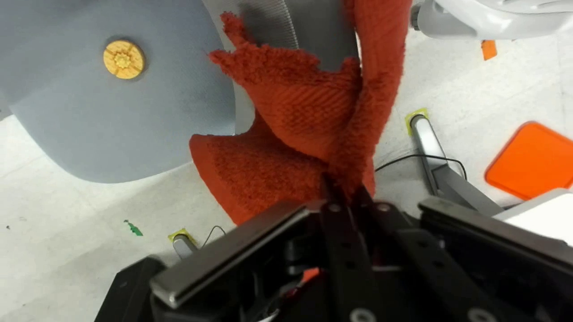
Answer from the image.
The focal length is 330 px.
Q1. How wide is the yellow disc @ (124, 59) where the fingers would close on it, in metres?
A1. 0.076

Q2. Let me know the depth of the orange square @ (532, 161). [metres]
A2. 1.316

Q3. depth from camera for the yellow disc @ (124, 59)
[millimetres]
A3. 638

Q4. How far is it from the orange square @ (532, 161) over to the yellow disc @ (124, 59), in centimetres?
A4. 148.3

